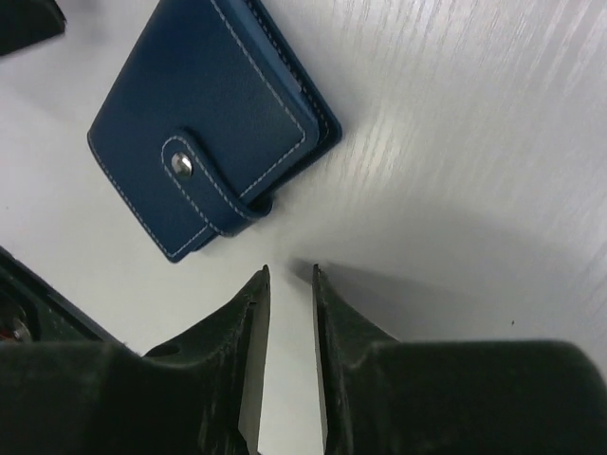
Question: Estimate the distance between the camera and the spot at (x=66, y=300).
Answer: 302 mm

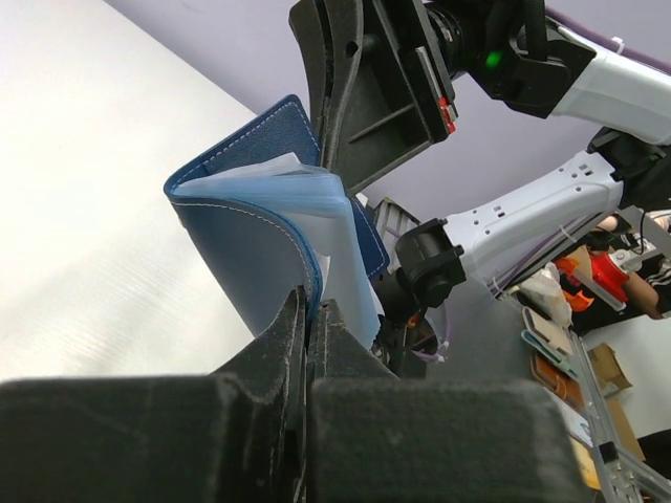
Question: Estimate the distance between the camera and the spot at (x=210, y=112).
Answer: 668 mm

